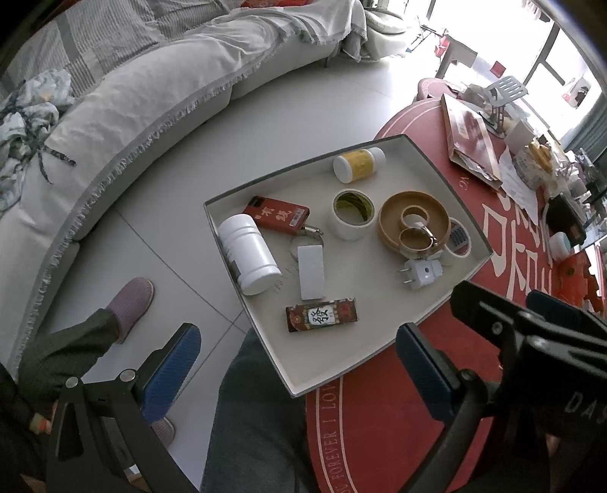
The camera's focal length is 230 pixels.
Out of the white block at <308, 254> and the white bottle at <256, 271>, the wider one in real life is the white bottle.
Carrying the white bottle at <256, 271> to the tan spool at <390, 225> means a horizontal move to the right in the frame.
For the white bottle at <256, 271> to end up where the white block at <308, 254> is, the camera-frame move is 5 cm to the right, 1 cm up and 2 cm forward.
